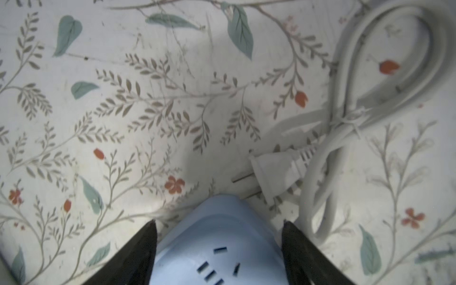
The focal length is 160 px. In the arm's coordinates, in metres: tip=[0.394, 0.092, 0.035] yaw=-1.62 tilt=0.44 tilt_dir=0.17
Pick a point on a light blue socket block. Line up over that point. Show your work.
Light blue socket block: pixel (220, 246)
Going straight down, the gripper lands at: (217, 230)
Error right in the picture ≈ 0.001 m
Error up in the picture ≈ -0.006 m
Picture right, in the arm's axes = (cos(yaw), sin(yaw)) = (cos(-1.62), sin(-1.62)) = (-0.049, -0.999)
Picture up, in the arm's axes = (-sin(yaw), cos(yaw)) = (0.999, -0.049)
Move = error right × picture right + error up × picture up = 0.001 × (-0.049, -0.999) + (-0.006) × (0.999, -0.049) = (-0.006, -0.001) m
New position = tip + move = (0.394, 0.092) + (-0.006, -0.001) = (0.388, 0.091) m
Distance to move = √((-0.006)² + (-0.001)²) = 0.006 m
Lined up to begin with (within 0.02 m)? 0.006 < 0.02, so yes
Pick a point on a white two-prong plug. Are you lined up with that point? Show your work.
White two-prong plug: pixel (271, 173)
Going straight down, the gripper lands at: (217, 230)
Error right in the picture ≈ 0.036 m
Error up in the picture ≈ 0.027 m
Picture right, in the arm's axes = (cos(yaw), sin(yaw)) = (cos(-1.62), sin(-1.62)) = (-0.049, -0.999)
Picture up, in the arm's axes = (-sin(yaw), cos(yaw)) = (0.999, -0.049)
Move = error right × picture right + error up × picture up = 0.036 × (-0.049, -0.999) + 0.027 × (0.999, -0.049) = (0.025, -0.037) m
New position = tip + move = (0.394, 0.092) + (0.025, -0.037) = (0.419, 0.055) m
Distance to move = √(0.025² + (-0.037)²) = 0.045 m
Lined up (within 0.02 m)? 0.045 ≥ 0.02, so no
